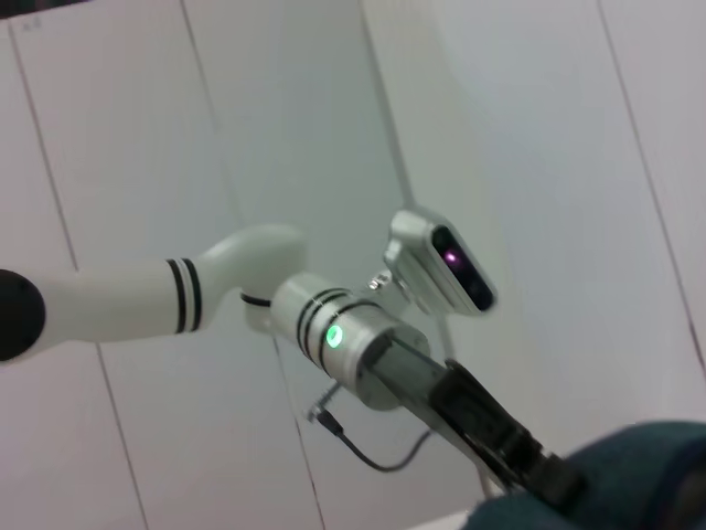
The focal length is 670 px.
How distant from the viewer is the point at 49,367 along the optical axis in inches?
61.18

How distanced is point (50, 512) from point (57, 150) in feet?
2.732

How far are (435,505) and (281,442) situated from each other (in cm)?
40.2

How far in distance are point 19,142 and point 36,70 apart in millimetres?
178

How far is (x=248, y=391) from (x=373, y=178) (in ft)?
1.965

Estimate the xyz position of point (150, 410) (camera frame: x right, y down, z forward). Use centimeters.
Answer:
(-48.9, 33.5, 156.8)

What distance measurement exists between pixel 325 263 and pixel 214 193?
1.044ft

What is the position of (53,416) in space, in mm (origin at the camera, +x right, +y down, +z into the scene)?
(-702, 343, 1544)

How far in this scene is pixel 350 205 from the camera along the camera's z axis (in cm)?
165.0

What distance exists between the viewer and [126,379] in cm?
157.0

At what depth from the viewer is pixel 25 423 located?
1.535 m

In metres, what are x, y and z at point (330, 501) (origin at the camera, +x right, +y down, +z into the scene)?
(-0.072, 0.560, 1.600)

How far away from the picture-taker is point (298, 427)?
160.0 cm

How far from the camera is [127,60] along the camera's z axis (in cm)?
160.8

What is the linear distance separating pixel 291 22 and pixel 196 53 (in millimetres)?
241

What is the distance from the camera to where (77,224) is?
1591mm

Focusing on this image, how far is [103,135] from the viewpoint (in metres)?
1.603

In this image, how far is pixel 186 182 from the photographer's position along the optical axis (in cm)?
161.9
